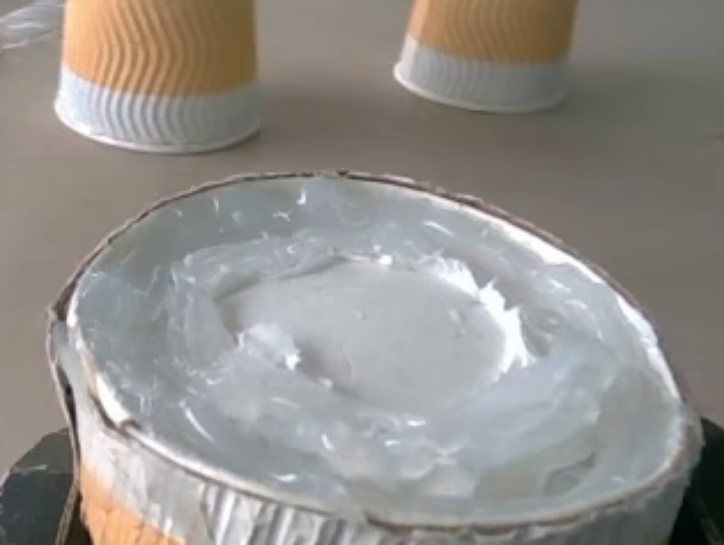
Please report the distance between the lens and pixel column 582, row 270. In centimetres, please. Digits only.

9.1

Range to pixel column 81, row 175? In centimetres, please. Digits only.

26.3

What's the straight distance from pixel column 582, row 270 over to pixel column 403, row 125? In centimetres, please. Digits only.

24.7

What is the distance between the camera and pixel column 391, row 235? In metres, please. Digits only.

0.094

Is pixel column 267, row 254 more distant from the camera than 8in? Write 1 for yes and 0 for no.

0

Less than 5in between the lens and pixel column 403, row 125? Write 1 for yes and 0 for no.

0

